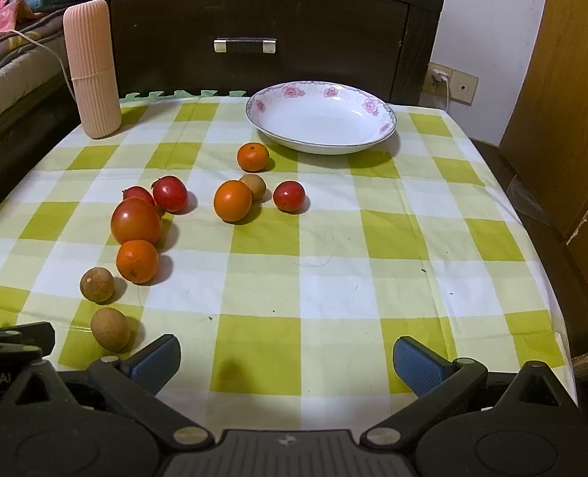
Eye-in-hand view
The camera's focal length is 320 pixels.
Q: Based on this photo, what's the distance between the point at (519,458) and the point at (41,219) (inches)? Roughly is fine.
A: Around 15 inches.
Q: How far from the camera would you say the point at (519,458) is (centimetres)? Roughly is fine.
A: Around 4 centimetres.
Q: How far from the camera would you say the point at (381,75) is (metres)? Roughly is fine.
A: Around 0.46 metres.
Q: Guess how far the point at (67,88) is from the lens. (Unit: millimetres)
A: Around 411 millimetres.
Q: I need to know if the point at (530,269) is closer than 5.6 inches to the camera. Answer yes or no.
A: No.
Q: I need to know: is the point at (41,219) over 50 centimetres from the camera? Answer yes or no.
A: No.
